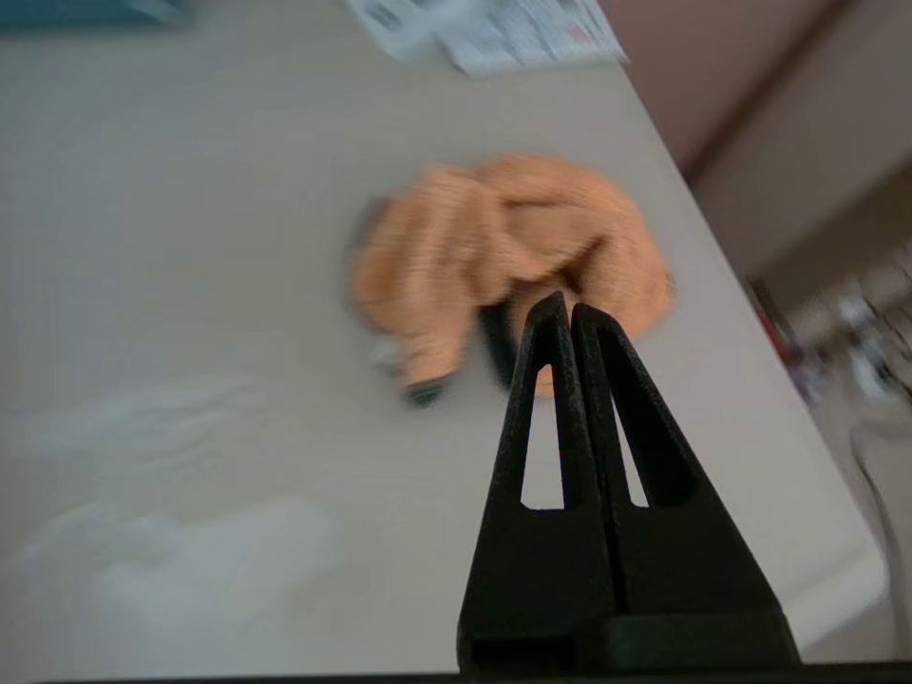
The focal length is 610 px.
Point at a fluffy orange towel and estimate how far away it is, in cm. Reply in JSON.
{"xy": [512, 231], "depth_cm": 28.0}
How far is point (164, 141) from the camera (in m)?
0.32
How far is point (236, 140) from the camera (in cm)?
32.7
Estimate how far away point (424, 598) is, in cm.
26.6
